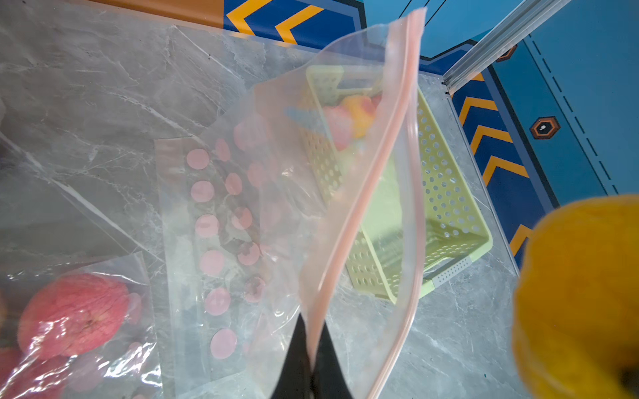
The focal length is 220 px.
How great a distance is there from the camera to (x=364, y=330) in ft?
0.990

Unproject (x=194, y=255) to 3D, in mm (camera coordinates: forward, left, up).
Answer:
(254, 134, -64)

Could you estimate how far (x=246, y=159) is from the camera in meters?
0.311

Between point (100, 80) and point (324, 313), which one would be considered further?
point (100, 80)

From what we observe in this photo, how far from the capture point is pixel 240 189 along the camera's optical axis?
295mm

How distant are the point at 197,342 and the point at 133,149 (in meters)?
0.216

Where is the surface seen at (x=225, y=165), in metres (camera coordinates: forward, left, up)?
(0.298, 0.116, 0.038)

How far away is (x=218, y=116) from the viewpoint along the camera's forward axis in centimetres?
31.5

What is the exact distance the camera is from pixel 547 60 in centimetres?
46.4

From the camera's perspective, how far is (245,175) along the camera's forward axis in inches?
11.96

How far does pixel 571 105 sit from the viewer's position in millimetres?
437

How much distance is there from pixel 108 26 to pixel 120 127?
14.5cm

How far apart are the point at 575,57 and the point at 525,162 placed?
0.636ft

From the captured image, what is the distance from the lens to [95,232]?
0.748 feet

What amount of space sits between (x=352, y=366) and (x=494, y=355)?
276mm

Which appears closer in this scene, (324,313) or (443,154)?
(324,313)

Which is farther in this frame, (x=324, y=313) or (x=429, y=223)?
(x=429, y=223)
